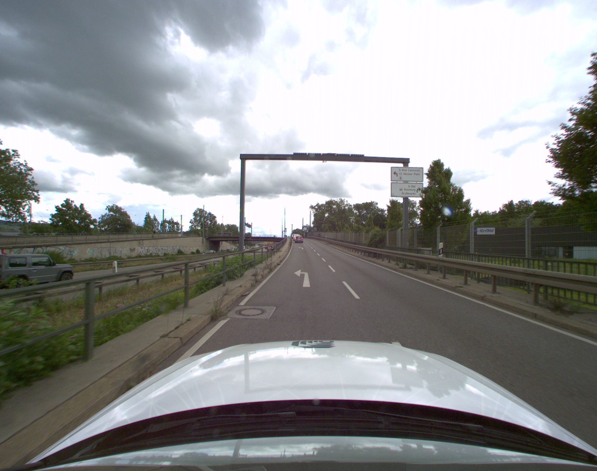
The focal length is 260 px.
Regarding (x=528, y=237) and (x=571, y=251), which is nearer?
(x=571, y=251)

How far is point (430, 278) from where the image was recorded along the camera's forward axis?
31.6 feet

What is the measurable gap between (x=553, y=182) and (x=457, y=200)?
19.7 ft

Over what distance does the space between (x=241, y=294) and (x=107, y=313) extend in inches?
160

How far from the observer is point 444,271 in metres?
10.9

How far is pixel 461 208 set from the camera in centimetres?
1222

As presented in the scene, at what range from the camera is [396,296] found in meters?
7.03

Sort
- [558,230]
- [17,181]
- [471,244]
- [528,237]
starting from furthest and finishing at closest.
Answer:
[17,181] > [471,244] > [528,237] > [558,230]

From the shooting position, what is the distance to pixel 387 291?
795cm

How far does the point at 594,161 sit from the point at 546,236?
2.25m

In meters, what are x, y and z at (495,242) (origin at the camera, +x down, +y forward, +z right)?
(0.24, 8.26, 6.50)

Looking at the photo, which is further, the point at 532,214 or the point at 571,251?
the point at 532,214

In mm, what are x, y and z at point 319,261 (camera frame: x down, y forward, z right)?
(1870, 18652, 1590)

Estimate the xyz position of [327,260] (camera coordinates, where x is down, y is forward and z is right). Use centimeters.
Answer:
(190, 1955, 220)

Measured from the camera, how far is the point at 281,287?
8.68 meters

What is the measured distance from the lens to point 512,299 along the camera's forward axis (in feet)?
20.2

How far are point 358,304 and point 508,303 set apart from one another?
11.2 feet

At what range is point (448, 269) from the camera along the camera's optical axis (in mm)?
10693

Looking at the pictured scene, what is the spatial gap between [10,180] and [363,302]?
51.7 meters

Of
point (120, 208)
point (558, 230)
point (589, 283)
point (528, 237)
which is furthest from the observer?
point (120, 208)

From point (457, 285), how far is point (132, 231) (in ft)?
272

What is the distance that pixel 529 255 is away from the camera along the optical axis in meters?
6.99

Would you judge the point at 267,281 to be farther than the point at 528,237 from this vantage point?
Yes
